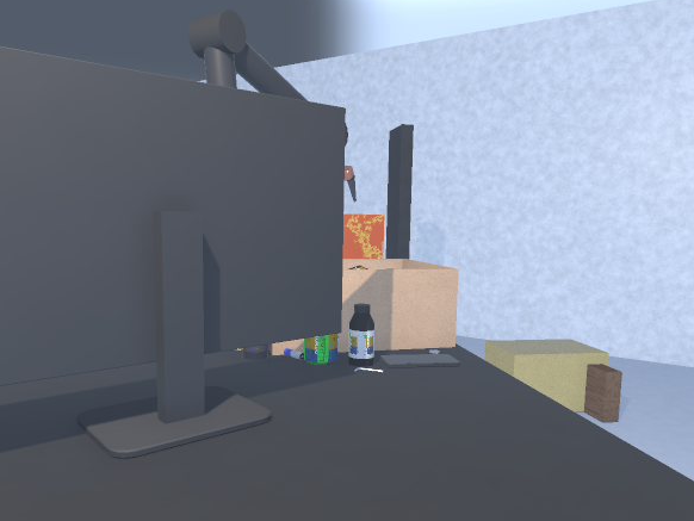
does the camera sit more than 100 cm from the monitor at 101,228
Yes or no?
No
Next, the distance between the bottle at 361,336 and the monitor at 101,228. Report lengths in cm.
52.6 cm
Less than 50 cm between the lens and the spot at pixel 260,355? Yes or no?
No
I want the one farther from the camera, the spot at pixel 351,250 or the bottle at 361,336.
The spot at pixel 351,250
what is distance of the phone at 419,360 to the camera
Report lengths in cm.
106.5 cm
